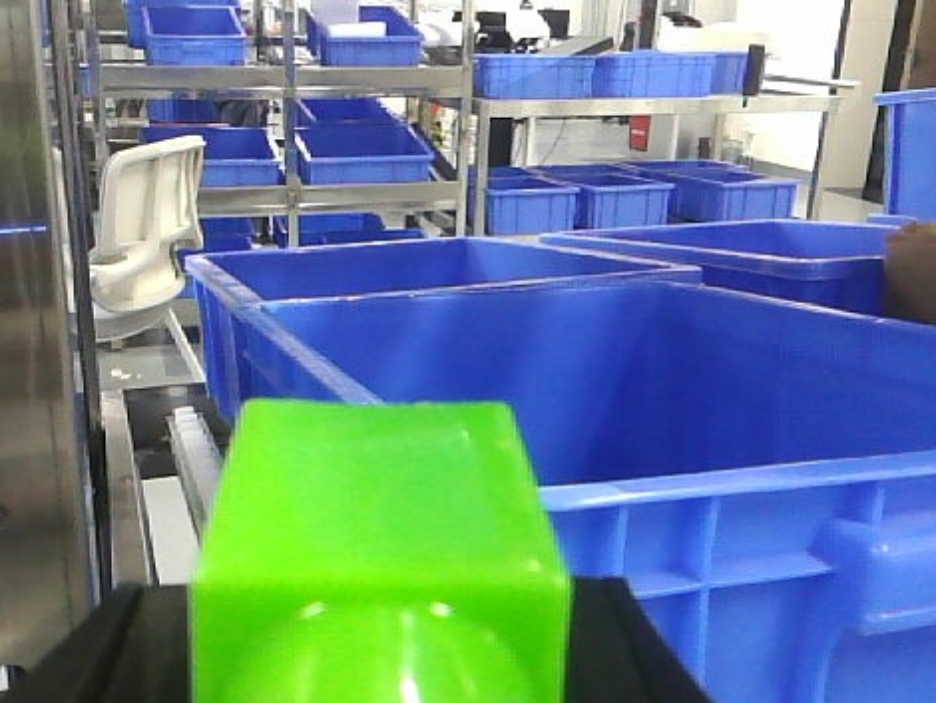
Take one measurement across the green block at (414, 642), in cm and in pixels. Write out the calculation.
Actual size ≈ 3.3 cm
Opposite edges: (192, 642), (566, 642)
Size in pixels = 566 − 192 = 374 px
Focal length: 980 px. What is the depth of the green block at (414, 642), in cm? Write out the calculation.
Distance = focal length × actual size ÷ size in pixels = 980 × 3.3 ÷ 374 = 8.6 cm
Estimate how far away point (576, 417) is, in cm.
72.2
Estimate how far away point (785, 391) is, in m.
0.593
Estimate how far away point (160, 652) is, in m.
0.103
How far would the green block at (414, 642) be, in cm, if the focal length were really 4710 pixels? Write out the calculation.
Distance = focal length × actual size ÷ size in pixels = 4710 × 3.3 ÷ 374 = 41.6 cm
